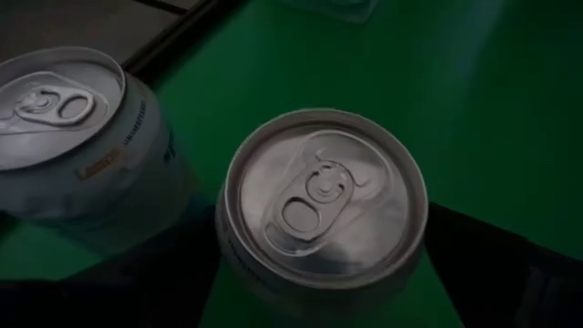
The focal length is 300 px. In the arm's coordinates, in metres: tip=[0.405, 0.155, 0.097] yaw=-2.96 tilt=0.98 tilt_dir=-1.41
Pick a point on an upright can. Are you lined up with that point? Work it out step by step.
Upright can: at (324, 197)
Going straight down, the gripper lands at: (321, 218)
Error right in the image ~ -0.002 m
Error up in the image ~ -0.007 m, ignoring height (the point only appears above the landing spot because of the viewpoint)
Image right, in the arm's axes = (cos(yaw), sin(yaw)) = (cos(-2.96), sin(-2.96)) = (-0.984, -0.181)
Image up, in the arm's axes = (-sin(yaw), cos(yaw)) = (0.181, -0.984)
Move = error right * image right + error up * image up = -0.002 * (-0.984, -0.181) + (-0.007) * (0.181, -0.984) = (0.001, 0.007) m
Target = tip + move = (0.405, 0.155) + (0.001, 0.007) = (0.406, 0.162) m
Distance to move = sqrt(0.001**2 + 0.007**2) = 0.007 m
Lined up (within 0.02 m)? 0.007 < 0.02, so yes
